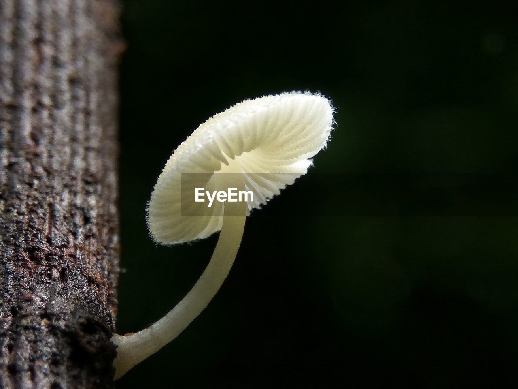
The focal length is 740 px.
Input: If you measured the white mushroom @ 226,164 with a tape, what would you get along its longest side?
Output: About 15 mm.
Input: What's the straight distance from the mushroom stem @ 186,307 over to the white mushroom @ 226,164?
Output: About 7 mm.
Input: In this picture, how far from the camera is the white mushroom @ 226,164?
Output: About 32 mm.
